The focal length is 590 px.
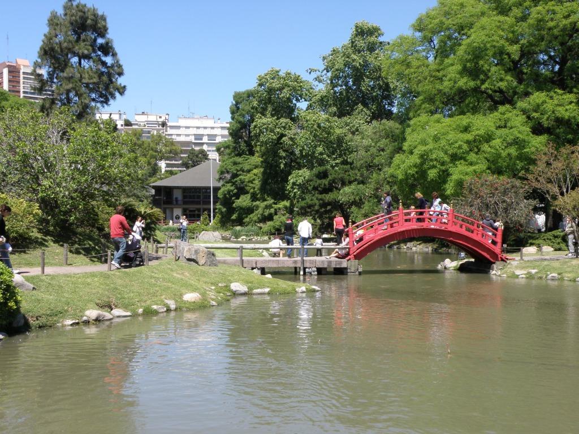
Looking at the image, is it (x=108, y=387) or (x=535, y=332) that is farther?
(x=535, y=332)

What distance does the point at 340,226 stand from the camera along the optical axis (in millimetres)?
28031

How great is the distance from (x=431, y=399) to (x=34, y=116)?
67.4 ft

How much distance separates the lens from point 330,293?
19.9 meters

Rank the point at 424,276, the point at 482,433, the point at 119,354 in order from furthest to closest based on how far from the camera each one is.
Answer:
the point at 424,276, the point at 119,354, the point at 482,433

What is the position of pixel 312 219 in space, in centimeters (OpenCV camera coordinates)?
(180, 20, 4519)

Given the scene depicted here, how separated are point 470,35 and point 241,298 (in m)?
23.3

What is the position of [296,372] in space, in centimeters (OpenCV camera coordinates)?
(12, 262, 989)

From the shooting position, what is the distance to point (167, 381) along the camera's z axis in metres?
9.41

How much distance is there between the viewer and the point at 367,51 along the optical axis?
52.8 m

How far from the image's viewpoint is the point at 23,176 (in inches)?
866

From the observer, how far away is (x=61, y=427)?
294 inches

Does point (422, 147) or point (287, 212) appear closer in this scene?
point (422, 147)

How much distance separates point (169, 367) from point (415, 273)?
18595 mm

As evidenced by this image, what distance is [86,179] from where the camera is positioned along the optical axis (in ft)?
71.4

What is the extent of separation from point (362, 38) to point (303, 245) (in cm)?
3223

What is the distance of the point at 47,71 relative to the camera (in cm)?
3997

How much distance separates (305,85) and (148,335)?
43698mm

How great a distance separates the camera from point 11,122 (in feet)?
74.3

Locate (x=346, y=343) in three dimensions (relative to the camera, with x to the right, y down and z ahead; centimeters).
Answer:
(115, 258, 1195)

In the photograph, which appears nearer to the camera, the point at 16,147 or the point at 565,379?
the point at 565,379

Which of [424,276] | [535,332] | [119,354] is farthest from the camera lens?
[424,276]

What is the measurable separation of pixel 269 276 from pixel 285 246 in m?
4.41
